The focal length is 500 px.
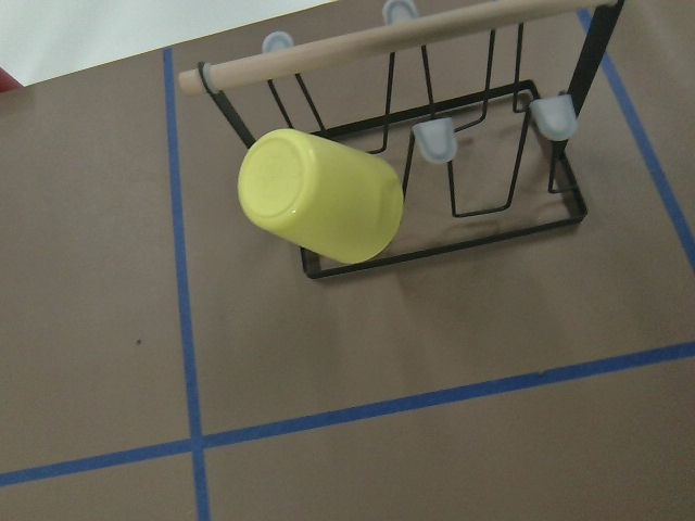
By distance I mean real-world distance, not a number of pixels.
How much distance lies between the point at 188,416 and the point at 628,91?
1.489 feet

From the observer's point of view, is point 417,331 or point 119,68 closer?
point 417,331

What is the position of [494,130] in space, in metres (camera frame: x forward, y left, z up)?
(0.434, -0.127, 0.113)

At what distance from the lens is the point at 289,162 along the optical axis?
0.268 m

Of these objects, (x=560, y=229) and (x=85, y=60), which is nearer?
(x=560, y=229)

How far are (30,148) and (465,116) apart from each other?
437 mm

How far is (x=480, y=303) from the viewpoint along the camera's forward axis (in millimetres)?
392

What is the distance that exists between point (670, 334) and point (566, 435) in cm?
10.6

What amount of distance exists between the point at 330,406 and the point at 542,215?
0.737ft

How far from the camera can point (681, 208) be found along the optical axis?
0.388 m

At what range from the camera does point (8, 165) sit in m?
0.517

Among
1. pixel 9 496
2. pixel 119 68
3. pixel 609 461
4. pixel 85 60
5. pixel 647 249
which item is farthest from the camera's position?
pixel 85 60

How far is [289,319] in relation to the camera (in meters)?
0.415

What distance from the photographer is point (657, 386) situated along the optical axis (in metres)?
0.353

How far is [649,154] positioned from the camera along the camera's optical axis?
405 mm

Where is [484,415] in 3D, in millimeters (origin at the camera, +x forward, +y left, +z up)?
(368, -100, -111)

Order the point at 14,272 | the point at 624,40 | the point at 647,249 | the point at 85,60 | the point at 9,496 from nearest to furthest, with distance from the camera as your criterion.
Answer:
the point at 647,249 → the point at 9,496 → the point at 624,40 → the point at 14,272 → the point at 85,60

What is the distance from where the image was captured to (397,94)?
0.464 metres

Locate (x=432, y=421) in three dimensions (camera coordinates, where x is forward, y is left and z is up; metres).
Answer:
(0.372, -0.063, -0.118)

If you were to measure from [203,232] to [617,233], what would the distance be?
34.4 cm

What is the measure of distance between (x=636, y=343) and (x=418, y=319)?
0.516 feet

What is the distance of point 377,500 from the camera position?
363 millimetres

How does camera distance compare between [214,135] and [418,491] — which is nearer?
[418,491]
